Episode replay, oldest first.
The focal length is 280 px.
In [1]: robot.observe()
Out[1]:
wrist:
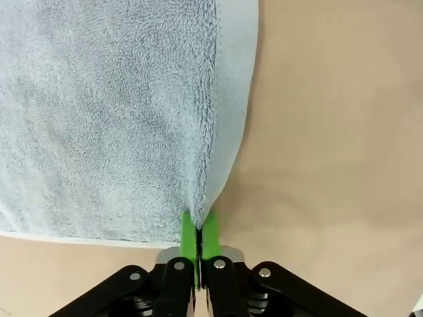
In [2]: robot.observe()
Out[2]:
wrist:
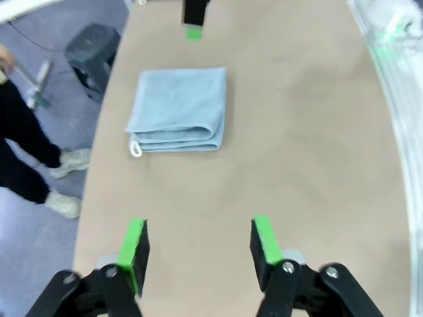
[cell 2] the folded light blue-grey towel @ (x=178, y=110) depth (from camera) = 21 inches.
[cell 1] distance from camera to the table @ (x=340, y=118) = 5 inches.
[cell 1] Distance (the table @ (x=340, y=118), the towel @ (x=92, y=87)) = 5 inches.
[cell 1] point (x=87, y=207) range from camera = 7 inches.
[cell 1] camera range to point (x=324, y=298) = 3 inches.
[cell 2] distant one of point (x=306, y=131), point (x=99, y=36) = Point (x=99, y=36).
